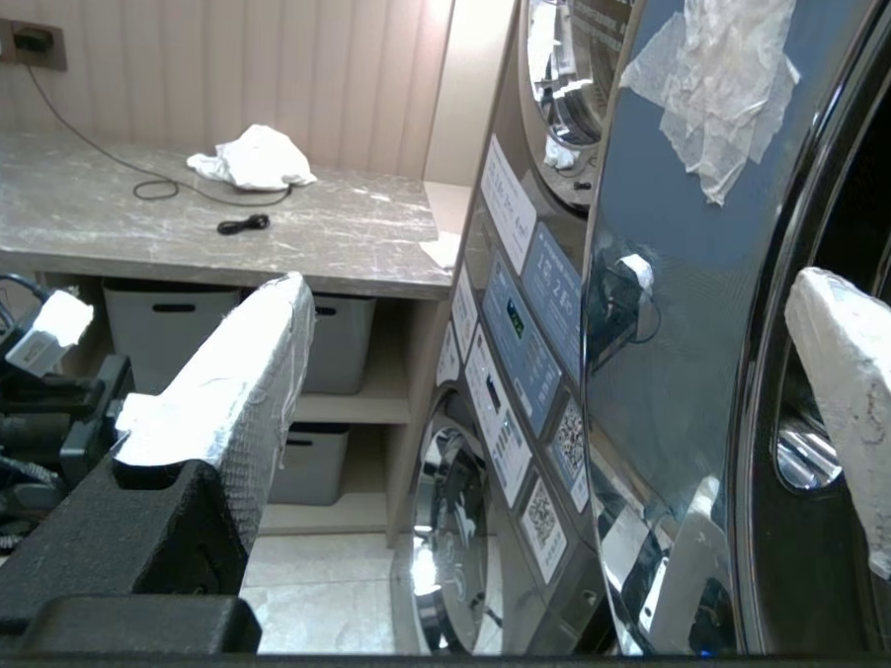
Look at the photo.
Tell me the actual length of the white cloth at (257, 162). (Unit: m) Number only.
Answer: 0.26
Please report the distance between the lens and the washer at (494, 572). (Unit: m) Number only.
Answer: 0.91
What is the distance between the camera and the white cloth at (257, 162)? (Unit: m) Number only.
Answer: 1.46
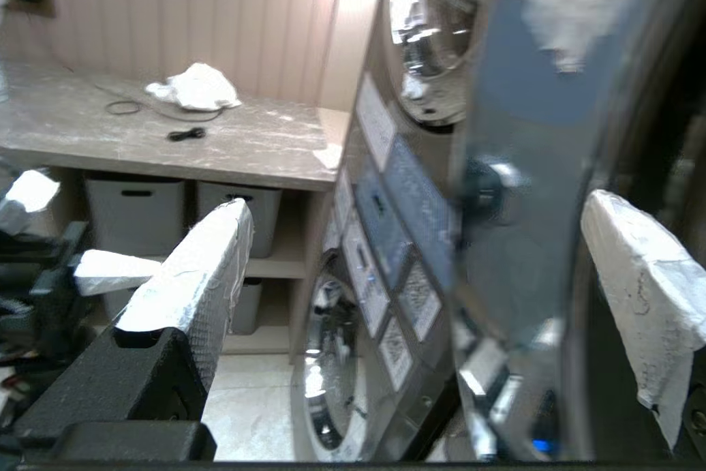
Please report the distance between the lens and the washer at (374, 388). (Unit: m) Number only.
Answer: 0.83
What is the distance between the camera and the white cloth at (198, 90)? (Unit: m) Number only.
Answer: 1.40
